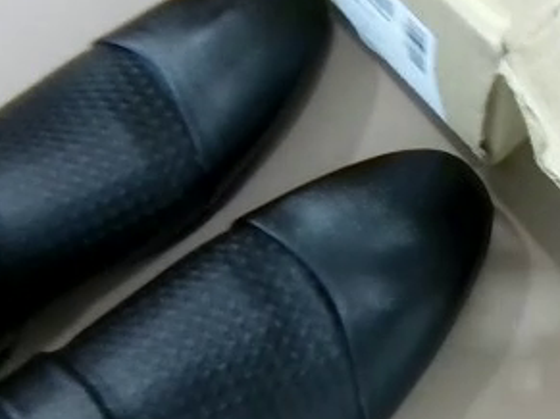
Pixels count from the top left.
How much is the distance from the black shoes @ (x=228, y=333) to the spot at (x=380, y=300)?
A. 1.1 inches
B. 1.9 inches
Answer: B. 1.9 inches
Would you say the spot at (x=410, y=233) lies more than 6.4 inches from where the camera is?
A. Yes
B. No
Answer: A. Yes
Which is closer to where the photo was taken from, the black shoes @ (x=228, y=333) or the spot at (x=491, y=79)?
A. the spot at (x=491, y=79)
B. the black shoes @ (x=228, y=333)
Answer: A. the spot at (x=491, y=79)
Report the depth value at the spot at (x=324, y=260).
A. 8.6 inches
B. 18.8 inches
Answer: A. 8.6 inches
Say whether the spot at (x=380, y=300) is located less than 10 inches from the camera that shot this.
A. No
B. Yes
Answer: B. Yes
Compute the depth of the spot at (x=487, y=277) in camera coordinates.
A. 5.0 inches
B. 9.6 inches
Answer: B. 9.6 inches
